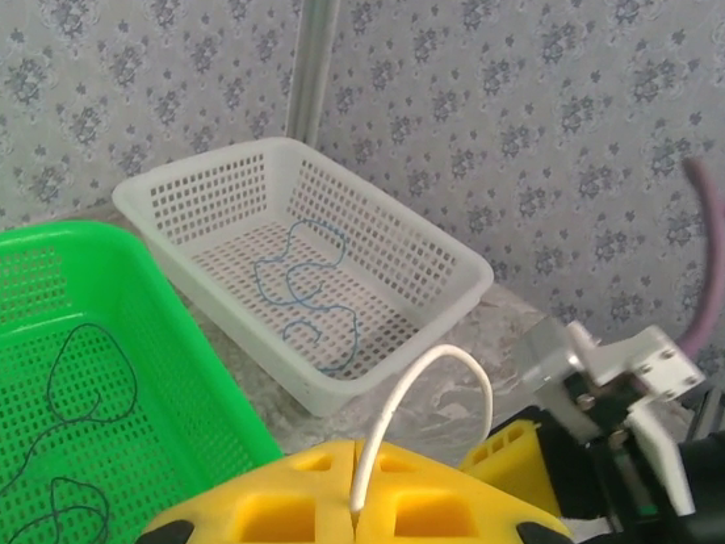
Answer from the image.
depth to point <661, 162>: 60 centimeters
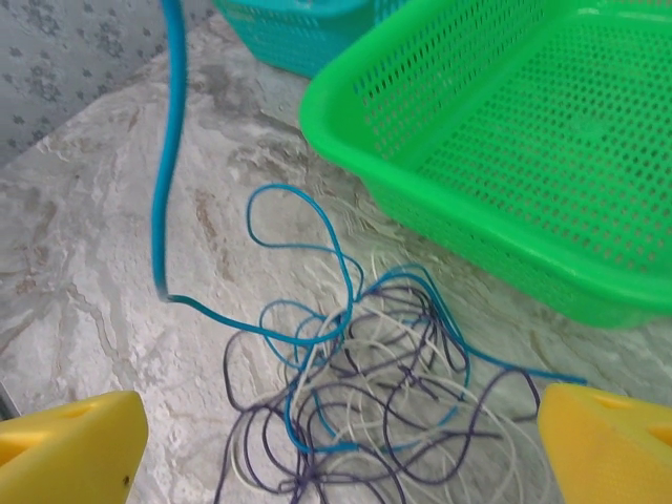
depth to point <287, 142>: 40 centimeters
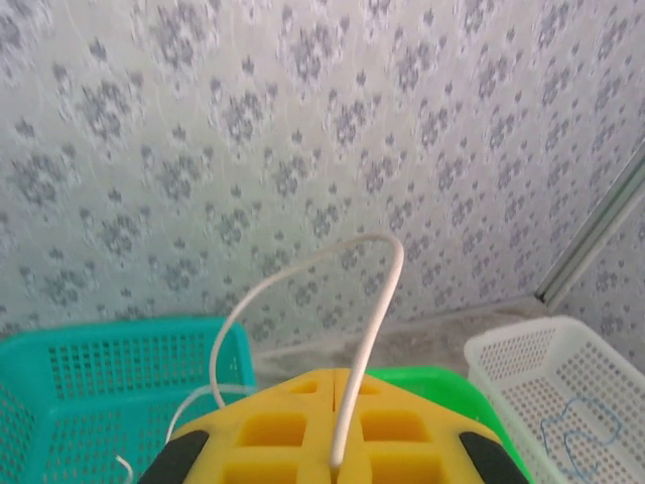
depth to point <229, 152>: 39 centimeters
